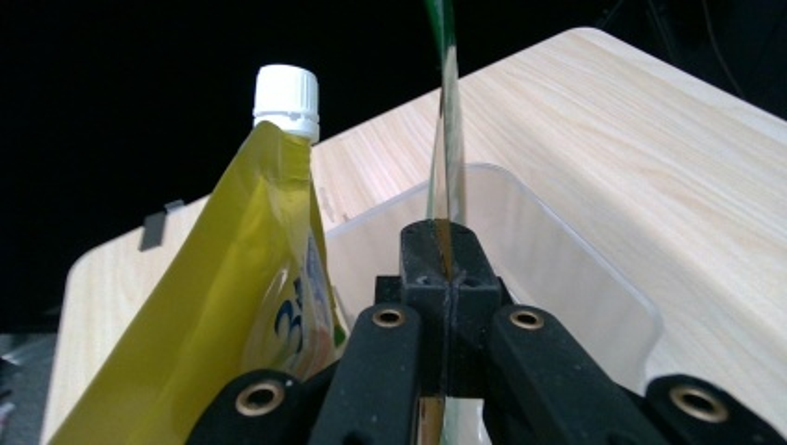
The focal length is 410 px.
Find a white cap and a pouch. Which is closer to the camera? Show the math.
White cap: pixel (286, 95), depth ~ 12.2 cm
Pouch: pixel (223, 314), depth ~ 6.6 cm
Compare the depths: 6.6 < 12.2
Answer: pouch
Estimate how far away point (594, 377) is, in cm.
5.6
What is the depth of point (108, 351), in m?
0.320
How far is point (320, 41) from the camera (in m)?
0.765
